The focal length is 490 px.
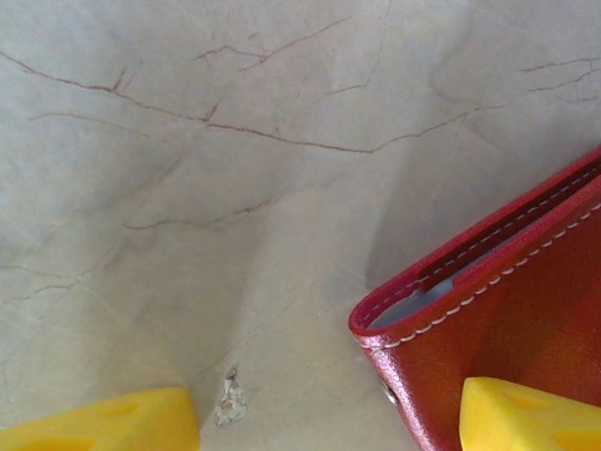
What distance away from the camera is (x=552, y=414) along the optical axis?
7.2 cm

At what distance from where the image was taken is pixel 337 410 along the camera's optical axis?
0.335ft

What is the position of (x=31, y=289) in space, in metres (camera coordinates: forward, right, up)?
(0.080, -0.043, -0.010)

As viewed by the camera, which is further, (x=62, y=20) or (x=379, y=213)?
(x=379, y=213)

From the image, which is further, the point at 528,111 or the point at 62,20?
the point at 528,111

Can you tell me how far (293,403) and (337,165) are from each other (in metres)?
0.048

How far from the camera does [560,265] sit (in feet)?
0.291

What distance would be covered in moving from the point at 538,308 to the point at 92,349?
8.0 centimetres

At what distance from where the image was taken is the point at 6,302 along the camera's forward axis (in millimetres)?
79

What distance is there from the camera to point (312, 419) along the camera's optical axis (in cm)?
10.1

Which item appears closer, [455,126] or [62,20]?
[62,20]

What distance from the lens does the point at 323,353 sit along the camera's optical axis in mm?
98

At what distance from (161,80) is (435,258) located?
60 millimetres

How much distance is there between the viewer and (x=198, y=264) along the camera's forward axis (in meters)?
0.087

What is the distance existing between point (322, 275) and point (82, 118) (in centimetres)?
4.9

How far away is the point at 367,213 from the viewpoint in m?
0.094

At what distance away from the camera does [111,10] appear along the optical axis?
0.074 meters

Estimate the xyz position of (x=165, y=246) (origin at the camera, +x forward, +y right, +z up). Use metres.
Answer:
(0.084, -0.023, -0.003)

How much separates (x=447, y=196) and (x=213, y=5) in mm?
56

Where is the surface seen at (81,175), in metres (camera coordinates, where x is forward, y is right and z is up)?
(0.078, -0.034, 0.008)

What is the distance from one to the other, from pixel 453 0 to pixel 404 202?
1.52 inches
